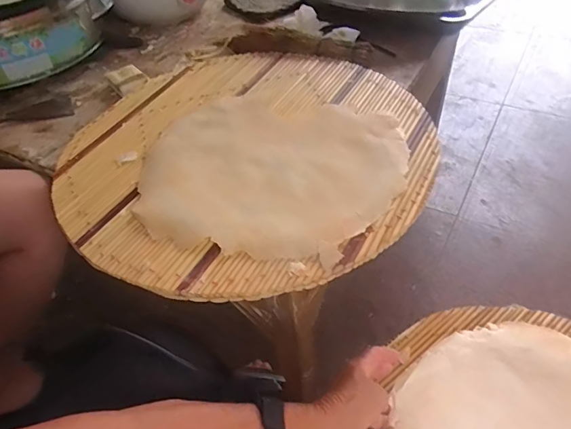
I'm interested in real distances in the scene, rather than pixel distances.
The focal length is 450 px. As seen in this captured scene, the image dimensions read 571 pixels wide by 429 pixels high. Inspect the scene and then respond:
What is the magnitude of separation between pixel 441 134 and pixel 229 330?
98.8cm

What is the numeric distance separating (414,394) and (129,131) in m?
0.606

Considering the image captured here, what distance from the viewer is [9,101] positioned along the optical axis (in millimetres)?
787

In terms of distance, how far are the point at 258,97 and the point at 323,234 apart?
37.5 centimetres

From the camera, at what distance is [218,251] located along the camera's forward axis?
0.496 meters

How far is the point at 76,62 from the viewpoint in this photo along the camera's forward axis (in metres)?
0.988

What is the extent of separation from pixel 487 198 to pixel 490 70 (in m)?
0.878

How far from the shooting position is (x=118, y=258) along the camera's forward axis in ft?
1.654

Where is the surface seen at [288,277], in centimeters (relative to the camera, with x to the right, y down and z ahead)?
(0.3, 6.5, 45.8)

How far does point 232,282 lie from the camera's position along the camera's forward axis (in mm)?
461

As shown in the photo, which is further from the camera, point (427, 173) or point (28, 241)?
point (28, 241)

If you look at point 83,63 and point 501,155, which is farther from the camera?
point 501,155

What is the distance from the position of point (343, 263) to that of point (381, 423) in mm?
198

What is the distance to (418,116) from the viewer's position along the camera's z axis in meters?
0.648

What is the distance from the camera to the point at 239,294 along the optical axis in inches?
17.88

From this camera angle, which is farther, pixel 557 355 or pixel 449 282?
pixel 449 282

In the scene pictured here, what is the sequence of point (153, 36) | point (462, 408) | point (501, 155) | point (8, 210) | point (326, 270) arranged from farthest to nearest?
point (501, 155) > point (153, 36) > point (8, 210) > point (462, 408) > point (326, 270)

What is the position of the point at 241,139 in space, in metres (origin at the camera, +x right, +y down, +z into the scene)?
(-0.066, -0.113, 0.674)

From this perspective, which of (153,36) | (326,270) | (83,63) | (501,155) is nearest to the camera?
(326,270)

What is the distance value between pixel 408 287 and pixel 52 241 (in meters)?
0.739

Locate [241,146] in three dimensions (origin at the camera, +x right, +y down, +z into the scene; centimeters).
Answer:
(-6.6, -10.1, 65.8)

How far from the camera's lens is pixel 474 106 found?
1.635m

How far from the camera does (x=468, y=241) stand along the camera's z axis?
45.26 inches
